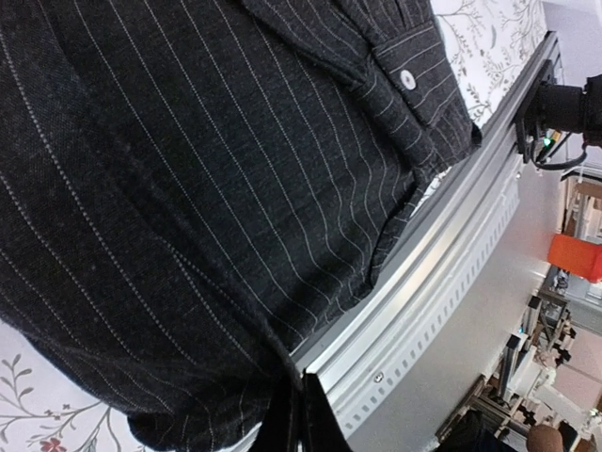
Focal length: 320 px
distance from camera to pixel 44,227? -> From where the picture was taken, pixel 44,227 is about 7.7 centimetres away.
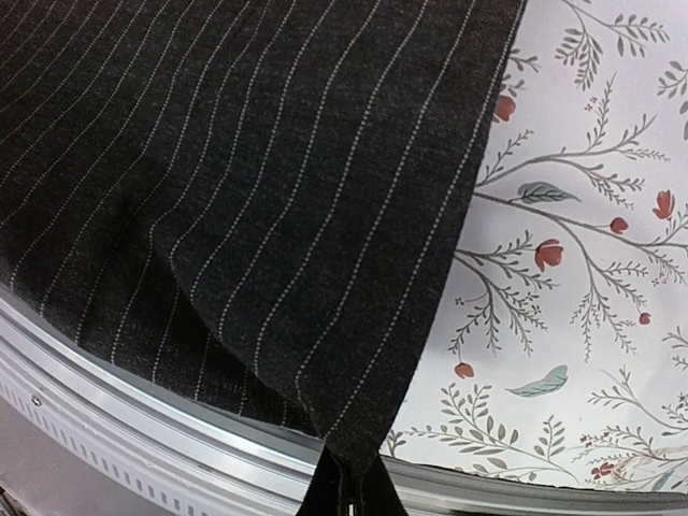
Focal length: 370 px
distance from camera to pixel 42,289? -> From where the picture was taken, pixel 42,289 is about 11.1 centimetres away.
